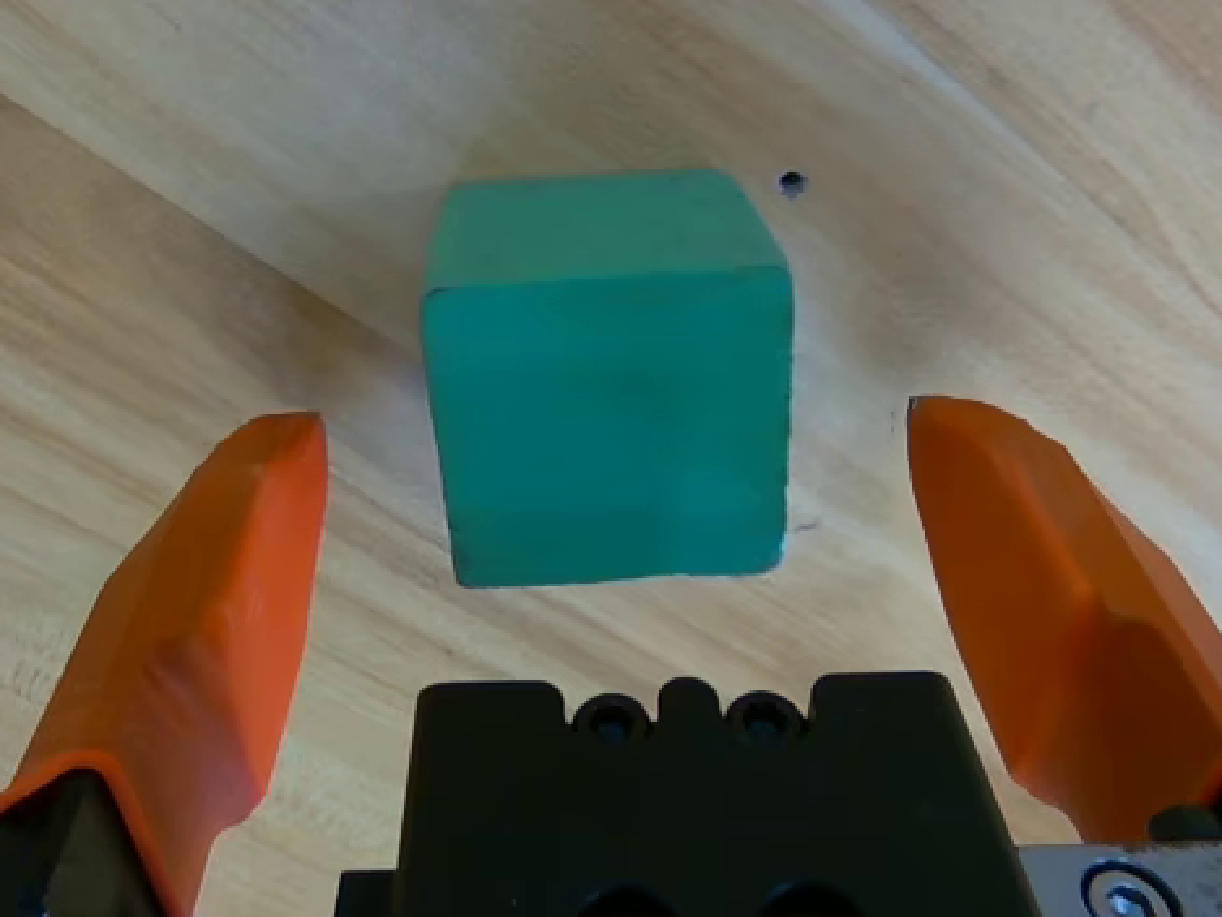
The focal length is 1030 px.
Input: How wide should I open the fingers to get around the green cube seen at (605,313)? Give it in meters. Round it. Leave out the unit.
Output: 0.04
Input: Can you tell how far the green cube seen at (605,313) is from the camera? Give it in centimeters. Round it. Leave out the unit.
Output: 11
